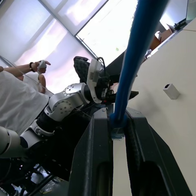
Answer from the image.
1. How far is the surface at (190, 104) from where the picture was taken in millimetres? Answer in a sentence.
The camera is 323 mm from the surface at (190, 104).
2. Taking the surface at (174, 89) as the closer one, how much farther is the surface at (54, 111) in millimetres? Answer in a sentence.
The gap is 79 mm.
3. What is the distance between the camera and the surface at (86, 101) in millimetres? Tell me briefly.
Estimated at 462 mm.
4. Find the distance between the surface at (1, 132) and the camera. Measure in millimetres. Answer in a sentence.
I'd say 372 mm.
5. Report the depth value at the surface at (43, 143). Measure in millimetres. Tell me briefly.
Roughly 482 mm from the viewpoint.
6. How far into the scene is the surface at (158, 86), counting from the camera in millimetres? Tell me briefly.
Roughly 459 mm from the viewpoint.
